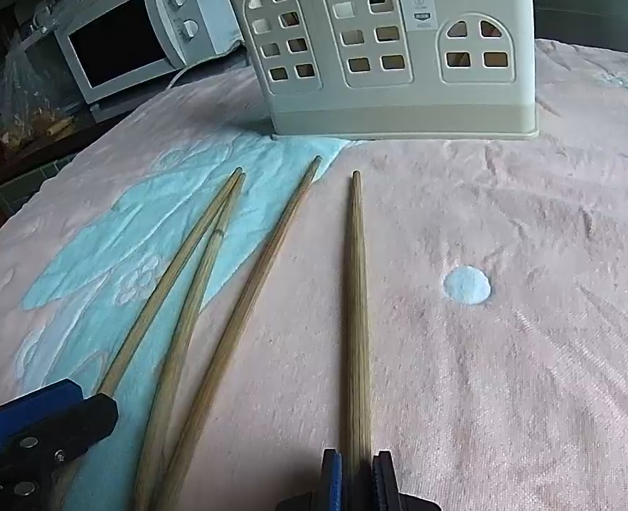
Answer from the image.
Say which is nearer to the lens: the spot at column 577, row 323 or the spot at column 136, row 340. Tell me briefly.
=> The spot at column 577, row 323, it seems.
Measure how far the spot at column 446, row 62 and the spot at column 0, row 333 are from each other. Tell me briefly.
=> Close to 13.3 in.
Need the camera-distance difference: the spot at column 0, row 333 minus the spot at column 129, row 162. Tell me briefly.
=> I'd say -6.4 in.
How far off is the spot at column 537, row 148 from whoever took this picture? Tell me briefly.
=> I'd estimate 9.2 in.
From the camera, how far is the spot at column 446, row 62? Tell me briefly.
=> I'd say 9.4 in.
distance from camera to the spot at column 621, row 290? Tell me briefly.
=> Somewhere near 5.6 in.
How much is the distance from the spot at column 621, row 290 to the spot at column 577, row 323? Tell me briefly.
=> Somewhere around 1.2 in.
